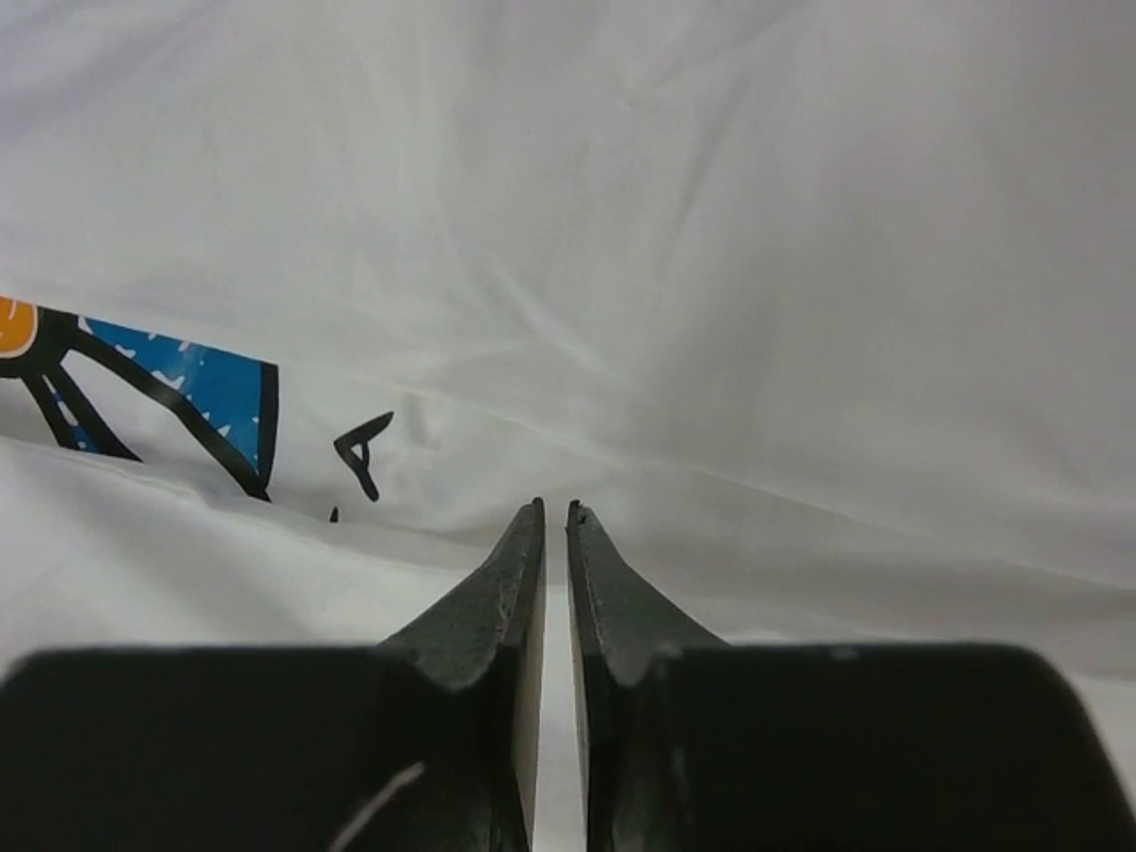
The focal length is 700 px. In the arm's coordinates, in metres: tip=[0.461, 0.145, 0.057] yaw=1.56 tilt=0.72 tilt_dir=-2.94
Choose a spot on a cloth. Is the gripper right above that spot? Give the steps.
Cloth: pixel (764, 279)
Going straight down, the gripper lands at: (584, 480)
Error right in the image ~ 0.044 m
Error up in the image ~ 0.052 m
Image right, in the arm's axes = (cos(yaw), sin(yaw)) = (cos(1.56), sin(1.56)) = (0.011, 1.000)
Image up, in the arm's axes = (-sin(yaw), cos(yaw)) = (-1.000, 0.011)
Move = error right * image right + error up * image up = 0.044 * (0.011, 1.000) + 0.052 * (-1.000, 0.011) = (-0.052, 0.045) m
Goal = tip + move = (0.461, 0.145) + (-0.052, 0.045) = (0.409, 0.190) m
Length of the move = sqrt((-0.052)**2 + 0.045**2) = 0.069 m
Lined up (within 0.02 m)? 0.069 >= 0.02, so no
